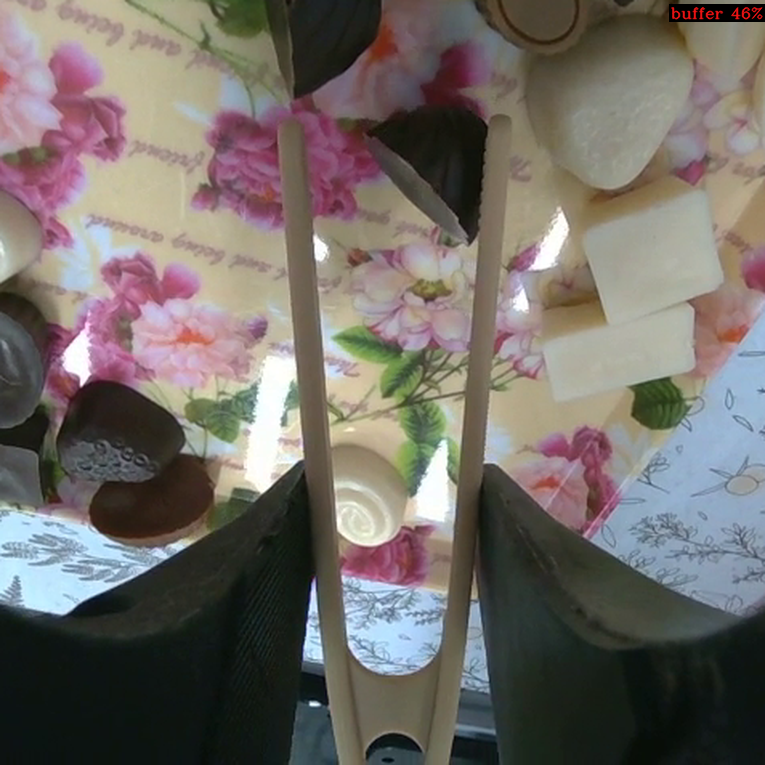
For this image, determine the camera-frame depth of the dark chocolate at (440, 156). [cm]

~13.4 centimetres

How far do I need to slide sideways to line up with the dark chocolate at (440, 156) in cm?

right 0.8 centimetres

